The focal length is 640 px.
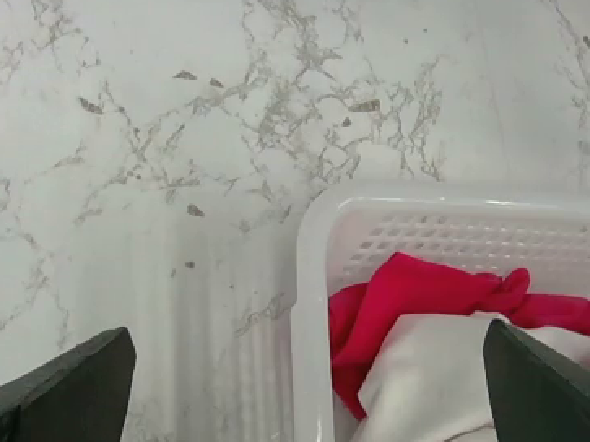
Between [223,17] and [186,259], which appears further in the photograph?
[223,17]

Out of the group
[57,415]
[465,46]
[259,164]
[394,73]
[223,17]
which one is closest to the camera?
[57,415]

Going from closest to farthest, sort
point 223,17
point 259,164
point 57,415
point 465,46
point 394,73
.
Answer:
point 57,415, point 259,164, point 223,17, point 394,73, point 465,46

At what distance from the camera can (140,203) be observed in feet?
1.240

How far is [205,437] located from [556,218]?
0.746 ft

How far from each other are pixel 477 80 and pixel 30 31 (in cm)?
31.8

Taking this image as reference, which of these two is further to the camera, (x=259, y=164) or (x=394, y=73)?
(x=394, y=73)

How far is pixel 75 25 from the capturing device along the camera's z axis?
1.322ft

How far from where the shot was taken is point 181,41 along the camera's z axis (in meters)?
0.423

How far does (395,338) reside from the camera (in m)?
0.342

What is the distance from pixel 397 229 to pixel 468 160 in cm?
16.2

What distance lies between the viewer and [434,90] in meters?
0.479

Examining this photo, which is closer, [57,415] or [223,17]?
[57,415]

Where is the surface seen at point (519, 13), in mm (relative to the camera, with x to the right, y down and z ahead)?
(187, -173, 537)

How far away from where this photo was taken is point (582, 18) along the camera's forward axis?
0.562 m

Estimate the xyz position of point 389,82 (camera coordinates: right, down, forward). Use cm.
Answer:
(6.9, -10.0, 46.8)

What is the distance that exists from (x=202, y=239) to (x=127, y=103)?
9.6 cm

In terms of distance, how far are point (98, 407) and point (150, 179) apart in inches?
10.73

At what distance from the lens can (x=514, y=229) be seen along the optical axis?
350mm

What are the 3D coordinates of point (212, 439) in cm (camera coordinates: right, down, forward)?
(-4.6, 12.1, 34.7)

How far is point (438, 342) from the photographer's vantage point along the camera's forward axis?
333 mm

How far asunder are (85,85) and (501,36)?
12.90 inches

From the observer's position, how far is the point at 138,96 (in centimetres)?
40.1
